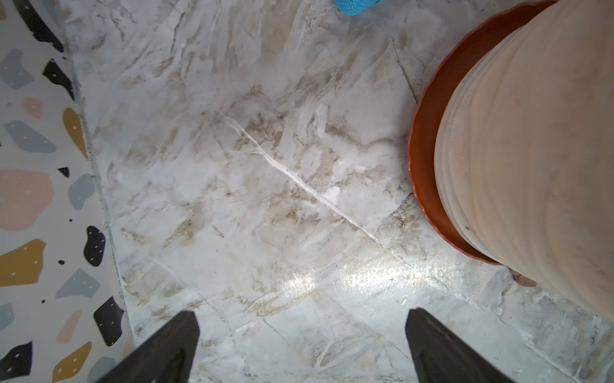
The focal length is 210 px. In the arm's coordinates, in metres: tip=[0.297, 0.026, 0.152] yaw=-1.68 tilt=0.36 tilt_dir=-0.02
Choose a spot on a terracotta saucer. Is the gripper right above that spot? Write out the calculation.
Terracotta saucer: pixel (504, 23)
Where the gripper would land: (307, 233)
Offset right in the image ≈ 0.176 m
Offset up in the image ≈ 0.186 m
Image right, in the arm's axes = (cos(yaw), sin(yaw)) = (cos(-1.68), sin(-1.68)) = (-0.109, -0.994)
Image up, in the arm's axes = (-sin(yaw), cos(yaw)) = (0.994, -0.109)
Move = offset right * image right + offset up * image up = 0.176 * (-0.109, -0.994) + 0.186 * (0.994, -0.109) = (0.166, -0.195) m
Goal = tip + move = (0.297, 0.026) + (0.166, -0.195) = (0.463, -0.169) m
Length of the move = sqrt(0.166^2 + (-0.195)^2) = 0.256 m
Lined up (within 0.02 m)? 0.256 >= 0.02, so no
